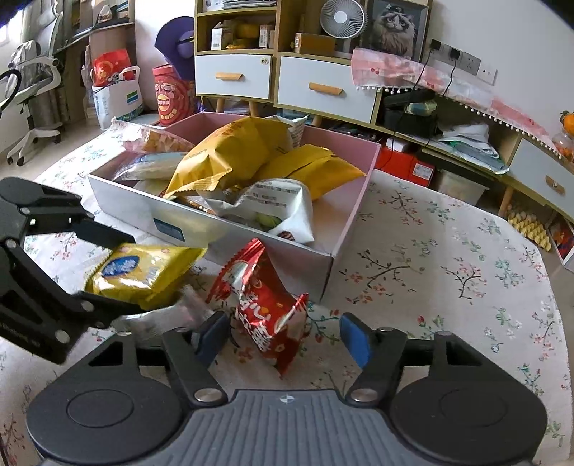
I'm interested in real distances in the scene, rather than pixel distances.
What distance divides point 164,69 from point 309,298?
4.510 feet

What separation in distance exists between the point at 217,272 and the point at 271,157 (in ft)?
0.349

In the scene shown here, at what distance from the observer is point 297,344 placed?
5.36 inches

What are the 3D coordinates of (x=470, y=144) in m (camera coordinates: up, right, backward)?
(0.377, 0.629, -0.708)

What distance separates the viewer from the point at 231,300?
15.3 cm

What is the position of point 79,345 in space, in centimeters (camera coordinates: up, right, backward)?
(-6.4, -14.4, -13.4)

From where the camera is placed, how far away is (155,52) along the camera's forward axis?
1.108 meters

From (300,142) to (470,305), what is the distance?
236 millimetres

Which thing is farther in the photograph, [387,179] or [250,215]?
[387,179]

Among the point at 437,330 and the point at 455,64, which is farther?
the point at 455,64

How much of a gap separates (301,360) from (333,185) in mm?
150

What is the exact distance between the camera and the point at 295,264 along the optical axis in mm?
153

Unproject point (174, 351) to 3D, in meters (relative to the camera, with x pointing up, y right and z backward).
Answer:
(-0.031, -0.036, -0.074)

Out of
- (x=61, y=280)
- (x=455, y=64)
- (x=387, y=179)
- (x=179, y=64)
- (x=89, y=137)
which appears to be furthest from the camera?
(x=89, y=137)

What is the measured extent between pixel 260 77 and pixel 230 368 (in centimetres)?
101.1

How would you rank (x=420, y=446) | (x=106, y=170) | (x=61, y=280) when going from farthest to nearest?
(x=106, y=170), (x=61, y=280), (x=420, y=446)

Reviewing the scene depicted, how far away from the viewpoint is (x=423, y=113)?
69.5 cm

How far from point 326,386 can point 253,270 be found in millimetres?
79

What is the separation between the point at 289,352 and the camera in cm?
13.5

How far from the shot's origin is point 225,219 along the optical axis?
0.157 metres

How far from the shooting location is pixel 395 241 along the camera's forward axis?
22.9 centimetres

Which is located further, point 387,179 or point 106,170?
point 387,179

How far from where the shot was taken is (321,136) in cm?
28.4
